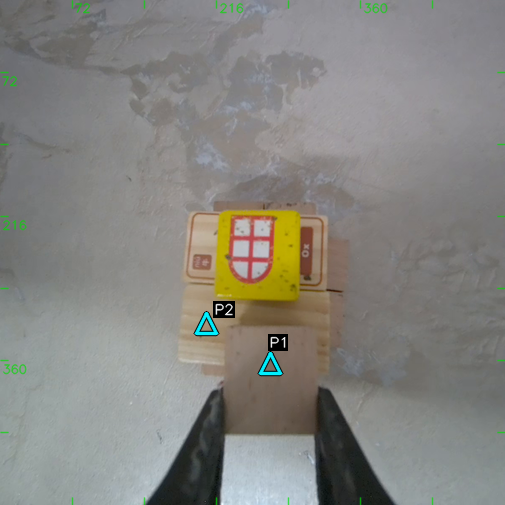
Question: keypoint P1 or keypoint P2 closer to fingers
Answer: Keypoint P1

